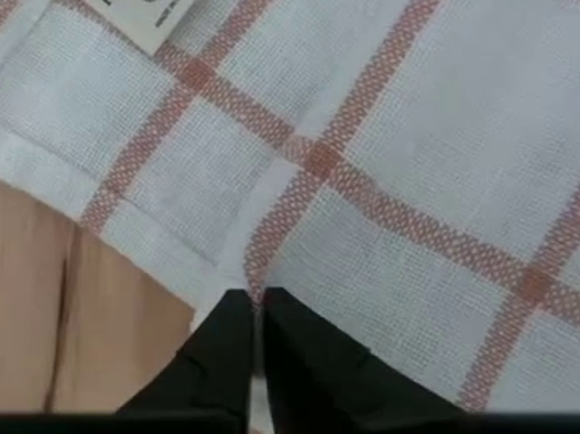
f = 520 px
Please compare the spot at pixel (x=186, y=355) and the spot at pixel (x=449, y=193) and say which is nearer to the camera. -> the spot at pixel (x=186, y=355)
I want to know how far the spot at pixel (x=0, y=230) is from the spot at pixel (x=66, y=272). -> 0.9 in
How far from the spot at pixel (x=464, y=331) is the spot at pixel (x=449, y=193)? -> 1.3 in
